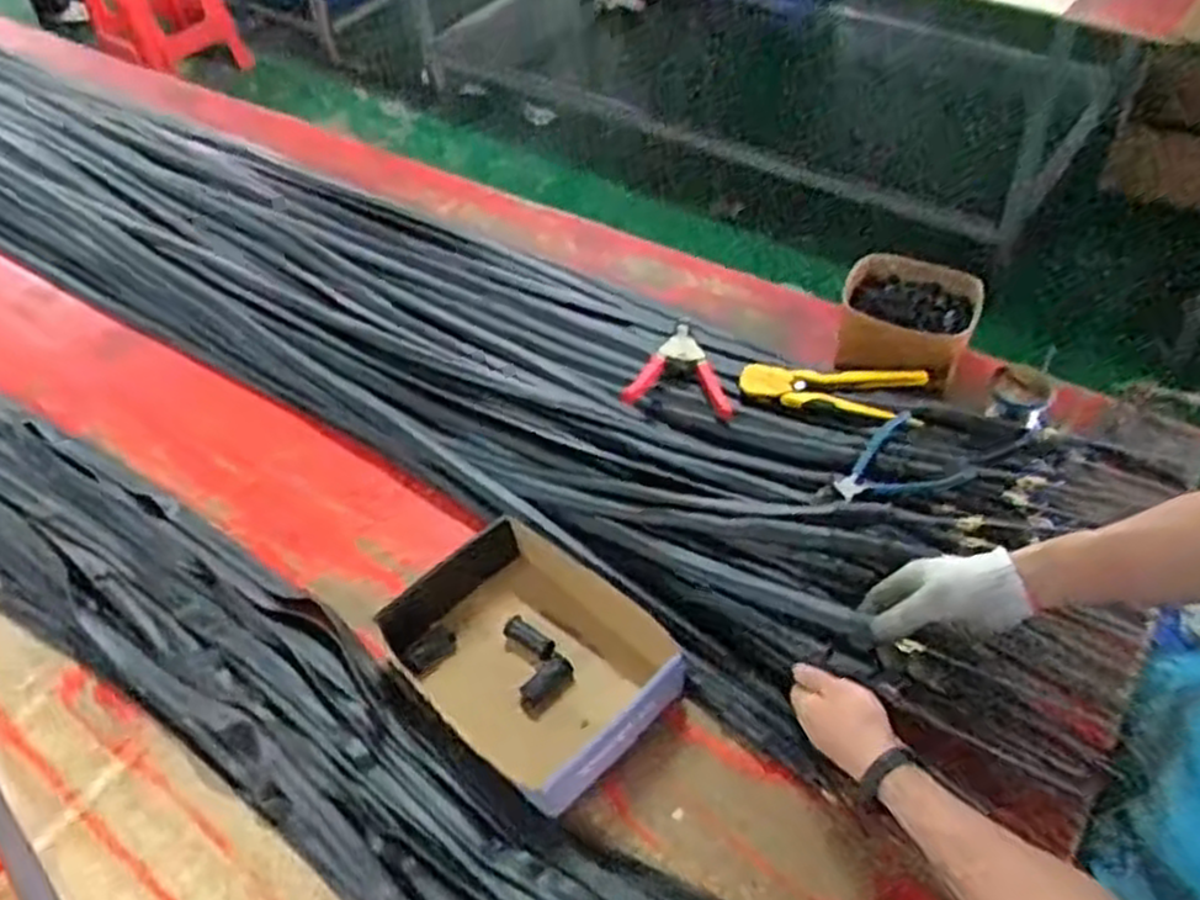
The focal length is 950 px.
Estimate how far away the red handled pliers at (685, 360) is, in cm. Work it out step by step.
Edge pixels: (620, 398), (729, 399)
Actual size across the line of sight ≈ 12.8 cm
Apparent size = √((729 - 620)² + (399 - 398)²) = 109 px
Distance from the camera = focal length · actual size / apparent size = 950 · 12.8 / 109 = 111.6 cm
